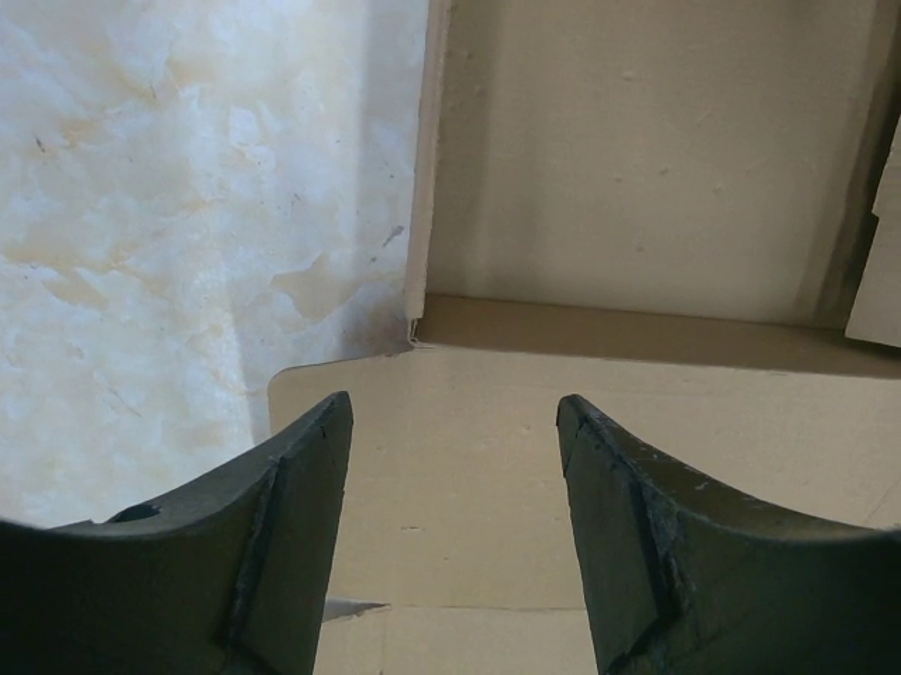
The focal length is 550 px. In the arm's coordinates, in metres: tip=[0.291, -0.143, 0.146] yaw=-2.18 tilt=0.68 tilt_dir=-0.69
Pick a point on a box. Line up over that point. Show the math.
Box: pixel (642, 204)
Going straight down, the gripper lands at: (451, 353)
Gap right in the picture ~ 0.096 m
Gap up in the picture ~ 0.060 m
Picture right, in the arm's axes = (cos(yaw), sin(yaw)) = (cos(-2.18), sin(-2.18)) = (-0.572, -0.820)
Picture up, in the arm's axes = (-sin(yaw), cos(yaw)) = (0.820, -0.572)
Move = gap right * picture right + gap up * picture up = 0.096 * (-0.572, -0.820) + 0.060 * (0.820, -0.572) = (-0.006, -0.113) m
Target = tip + move = (0.291, -0.143) + (-0.006, -0.113) = (0.285, -0.256) m
Length of the move = sqrt((-0.006)**2 + (-0.113)**2) = 0.113 m
Lined up before moving (within 0.02 m)? 0.113 >= 0.02, so no
